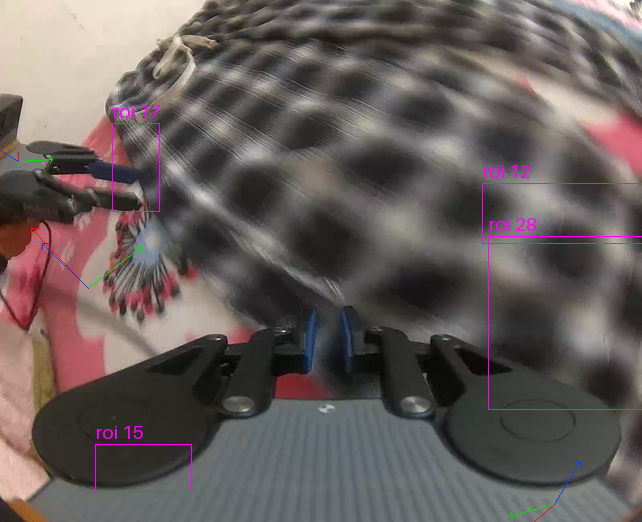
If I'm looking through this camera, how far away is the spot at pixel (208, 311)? 21.2 cm
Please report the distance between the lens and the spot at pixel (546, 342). 12.9 cm
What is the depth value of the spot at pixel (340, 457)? 4.6 cm
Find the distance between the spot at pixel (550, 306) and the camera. 13.3 cm
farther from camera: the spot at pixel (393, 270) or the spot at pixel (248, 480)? the spot at pixel (393, 270)
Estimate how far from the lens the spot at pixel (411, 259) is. 16.9 cm
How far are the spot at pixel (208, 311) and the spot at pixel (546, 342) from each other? 22.7 cm
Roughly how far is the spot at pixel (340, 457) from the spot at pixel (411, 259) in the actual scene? 13.7 cm
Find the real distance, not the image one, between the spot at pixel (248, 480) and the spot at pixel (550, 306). 16.8 cm
